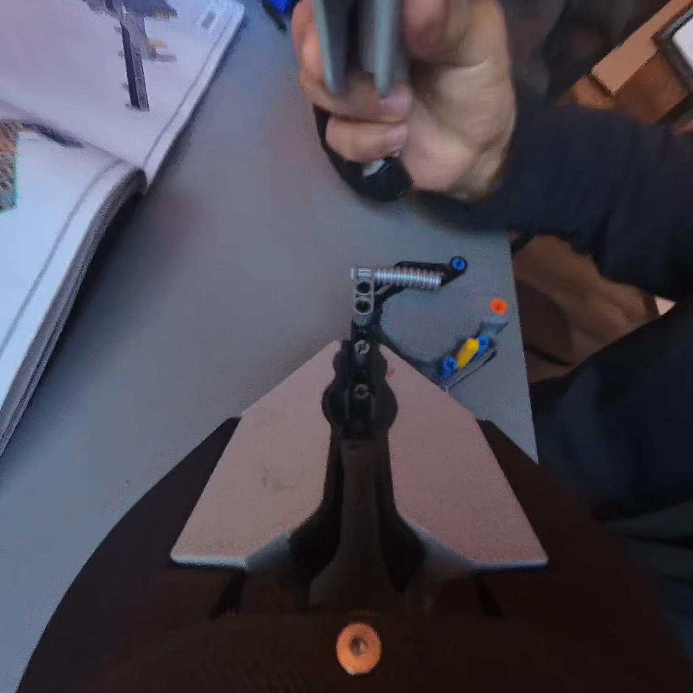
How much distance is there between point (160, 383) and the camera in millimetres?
144

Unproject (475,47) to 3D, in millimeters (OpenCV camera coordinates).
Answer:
(56, -128, 177)

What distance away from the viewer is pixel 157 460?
131 mm

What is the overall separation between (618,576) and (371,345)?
0.301 feet

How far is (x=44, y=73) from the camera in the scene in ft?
0.61

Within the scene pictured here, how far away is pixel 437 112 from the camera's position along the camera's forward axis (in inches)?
8.23

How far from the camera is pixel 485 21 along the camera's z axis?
17.4cm

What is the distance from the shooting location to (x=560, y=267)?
210.8cm

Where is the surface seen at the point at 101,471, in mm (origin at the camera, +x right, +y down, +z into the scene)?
(-79, 41, 122)

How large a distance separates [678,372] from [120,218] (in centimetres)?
33.5

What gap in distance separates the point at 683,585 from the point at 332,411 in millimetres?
240

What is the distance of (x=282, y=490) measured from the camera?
0.07 meters

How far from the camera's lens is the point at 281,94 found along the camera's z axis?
10.60 inches

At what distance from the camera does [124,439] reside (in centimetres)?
13.0

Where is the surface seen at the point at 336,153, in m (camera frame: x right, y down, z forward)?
(-0.005, -0.110, 0.237)

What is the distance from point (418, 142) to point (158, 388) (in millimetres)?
186

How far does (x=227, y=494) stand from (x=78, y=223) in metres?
0.11

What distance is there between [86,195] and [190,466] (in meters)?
0.10
